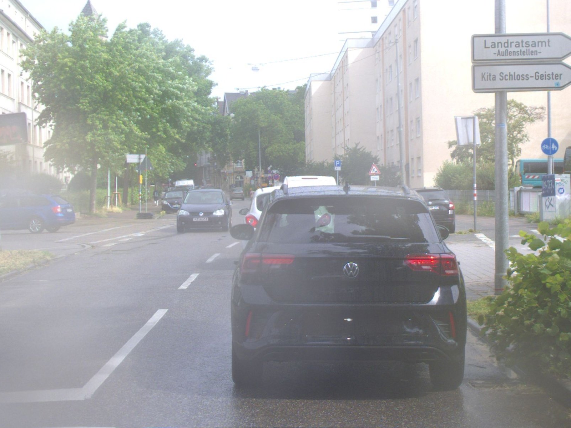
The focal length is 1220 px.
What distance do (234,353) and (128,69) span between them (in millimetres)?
56546

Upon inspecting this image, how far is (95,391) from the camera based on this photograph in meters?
9.11

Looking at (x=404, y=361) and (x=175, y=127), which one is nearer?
(x=404, y=361)

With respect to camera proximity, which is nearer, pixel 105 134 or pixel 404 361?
pixel 404 361

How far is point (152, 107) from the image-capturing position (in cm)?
6582

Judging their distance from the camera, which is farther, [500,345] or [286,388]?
[500,345]

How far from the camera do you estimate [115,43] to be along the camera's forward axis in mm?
67644

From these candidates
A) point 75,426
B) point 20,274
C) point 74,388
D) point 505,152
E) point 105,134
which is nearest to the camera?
point 75,426

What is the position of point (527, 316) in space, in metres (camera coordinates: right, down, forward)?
(1.91, 0.80, 9.66)

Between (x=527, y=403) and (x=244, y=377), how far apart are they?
226 cm

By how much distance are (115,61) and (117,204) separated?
15239 millimetres

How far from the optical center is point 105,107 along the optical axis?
2637 inches

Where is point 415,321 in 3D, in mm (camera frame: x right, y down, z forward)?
(882, 726, 8309)

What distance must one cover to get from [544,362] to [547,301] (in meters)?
0.48

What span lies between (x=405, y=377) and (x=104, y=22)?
58025 mm

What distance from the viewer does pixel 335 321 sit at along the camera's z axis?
8.73 metres

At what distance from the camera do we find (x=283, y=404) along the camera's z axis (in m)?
8.65

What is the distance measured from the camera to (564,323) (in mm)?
9518

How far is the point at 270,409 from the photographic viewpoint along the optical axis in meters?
8.66

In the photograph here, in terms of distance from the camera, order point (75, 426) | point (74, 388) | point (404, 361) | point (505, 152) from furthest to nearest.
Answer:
point (505, 152) → point (74, 388) → point (404, 361) → point (75, 426)

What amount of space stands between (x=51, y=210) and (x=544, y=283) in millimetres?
36414

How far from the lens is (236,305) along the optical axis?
8.74 meters

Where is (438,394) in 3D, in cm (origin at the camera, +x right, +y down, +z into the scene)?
(110, 129, 881)
